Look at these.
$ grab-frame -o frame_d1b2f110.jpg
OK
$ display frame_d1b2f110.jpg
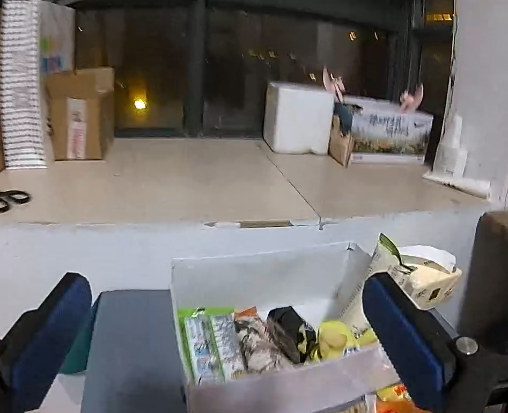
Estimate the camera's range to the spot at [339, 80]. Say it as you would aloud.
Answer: Ninety-six centimetres
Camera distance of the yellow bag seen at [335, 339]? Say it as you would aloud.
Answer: Thirty-four centimetres
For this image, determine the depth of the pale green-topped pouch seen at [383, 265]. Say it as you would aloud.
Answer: Forty centimetres
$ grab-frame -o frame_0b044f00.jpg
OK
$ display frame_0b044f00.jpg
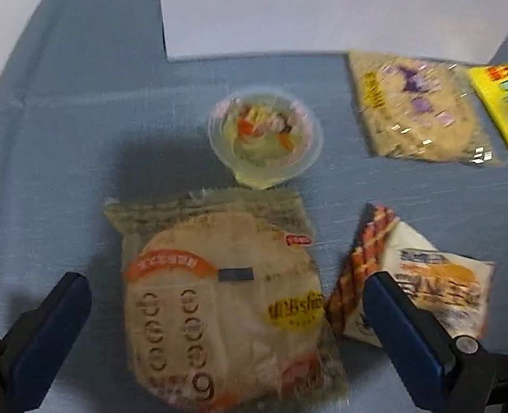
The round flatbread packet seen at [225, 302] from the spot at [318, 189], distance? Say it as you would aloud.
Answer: Seven centimetres
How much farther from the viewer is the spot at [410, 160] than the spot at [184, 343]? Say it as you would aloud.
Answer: Seven centimetres
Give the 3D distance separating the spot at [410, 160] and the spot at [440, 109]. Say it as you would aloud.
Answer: Four centimetres
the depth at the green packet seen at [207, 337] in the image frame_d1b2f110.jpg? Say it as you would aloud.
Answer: Thirty-eight centimetres
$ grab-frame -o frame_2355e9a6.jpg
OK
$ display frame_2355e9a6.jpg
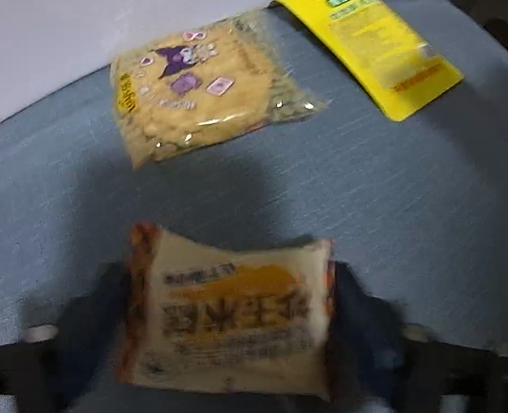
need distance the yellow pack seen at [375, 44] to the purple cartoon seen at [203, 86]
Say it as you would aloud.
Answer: Eleven centimetres
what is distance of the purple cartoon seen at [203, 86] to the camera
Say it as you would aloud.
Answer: Fourteen centimetres
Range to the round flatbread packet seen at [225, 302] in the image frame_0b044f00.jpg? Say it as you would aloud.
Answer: Eleven centimetres
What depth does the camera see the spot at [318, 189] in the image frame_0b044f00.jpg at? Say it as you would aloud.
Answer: Sixteen centimetres
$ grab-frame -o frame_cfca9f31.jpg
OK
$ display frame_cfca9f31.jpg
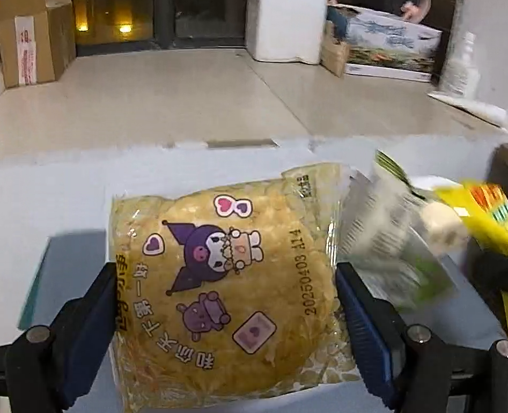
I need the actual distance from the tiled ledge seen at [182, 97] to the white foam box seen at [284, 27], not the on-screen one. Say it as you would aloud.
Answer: Thirty-four centimetres
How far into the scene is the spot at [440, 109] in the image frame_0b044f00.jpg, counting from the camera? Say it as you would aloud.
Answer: Seventeen centimetres
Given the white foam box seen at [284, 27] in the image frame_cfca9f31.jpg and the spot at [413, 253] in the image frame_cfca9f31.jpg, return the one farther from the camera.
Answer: The white foam box seen at [284, 27] in the image frame_cfca9f31.jpg
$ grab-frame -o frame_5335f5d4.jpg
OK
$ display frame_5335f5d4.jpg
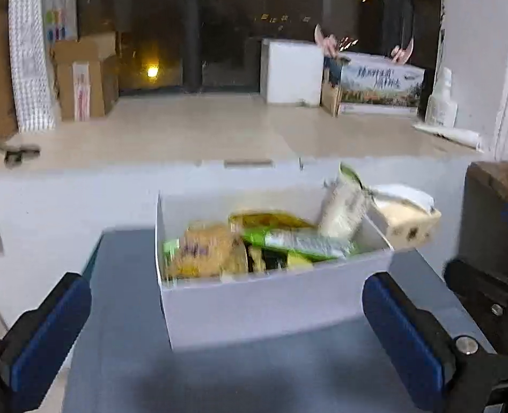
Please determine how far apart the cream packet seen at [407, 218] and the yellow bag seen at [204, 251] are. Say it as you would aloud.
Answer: Thirty-five centimetres
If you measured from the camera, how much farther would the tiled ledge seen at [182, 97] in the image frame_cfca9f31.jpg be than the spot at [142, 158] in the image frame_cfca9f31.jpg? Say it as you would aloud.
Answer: Twelve centimetres
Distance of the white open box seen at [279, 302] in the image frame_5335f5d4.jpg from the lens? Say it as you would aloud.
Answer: Thirty-seven centimetres
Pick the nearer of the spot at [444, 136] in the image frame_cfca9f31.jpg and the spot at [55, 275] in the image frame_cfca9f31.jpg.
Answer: The spot at [55, 275] in the image frame_cfca9f31.jpg
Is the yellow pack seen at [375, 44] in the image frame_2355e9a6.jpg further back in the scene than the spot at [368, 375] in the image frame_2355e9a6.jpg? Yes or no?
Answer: Yes
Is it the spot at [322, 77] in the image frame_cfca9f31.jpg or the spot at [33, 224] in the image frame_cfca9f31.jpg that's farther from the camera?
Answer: The spot at [322, 77] in the image frame_cfca9f31.jpg
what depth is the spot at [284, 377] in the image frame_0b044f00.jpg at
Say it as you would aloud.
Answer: Eleven centimetres
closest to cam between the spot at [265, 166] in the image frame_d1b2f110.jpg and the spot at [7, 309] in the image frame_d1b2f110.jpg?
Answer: The spot at [7, 309] in the image frame_d1b2f110.jpg
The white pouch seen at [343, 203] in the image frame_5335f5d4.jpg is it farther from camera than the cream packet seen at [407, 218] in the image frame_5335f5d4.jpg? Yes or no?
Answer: No
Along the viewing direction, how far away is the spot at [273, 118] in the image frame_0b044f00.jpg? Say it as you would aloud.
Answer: Thirteen centimetres
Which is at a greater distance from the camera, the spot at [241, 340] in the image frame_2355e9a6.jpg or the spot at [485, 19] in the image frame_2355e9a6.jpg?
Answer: The spot at [485, 19] in the image frame_2355e9a6.jpg
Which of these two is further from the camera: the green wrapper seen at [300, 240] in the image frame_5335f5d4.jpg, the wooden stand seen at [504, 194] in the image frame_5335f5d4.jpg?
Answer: The wooden stand
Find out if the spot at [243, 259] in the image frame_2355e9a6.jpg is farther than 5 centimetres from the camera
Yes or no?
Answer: Yes
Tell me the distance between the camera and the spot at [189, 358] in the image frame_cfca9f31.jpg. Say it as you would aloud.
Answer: Ten centimetres
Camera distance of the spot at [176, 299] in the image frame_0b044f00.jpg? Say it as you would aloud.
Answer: Eleven centimetres
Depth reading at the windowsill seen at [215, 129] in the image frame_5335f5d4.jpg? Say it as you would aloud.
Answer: Seventy-one centimetres
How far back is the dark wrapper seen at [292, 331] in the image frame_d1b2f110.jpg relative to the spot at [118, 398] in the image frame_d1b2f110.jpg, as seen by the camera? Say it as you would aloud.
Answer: Nine centimetres
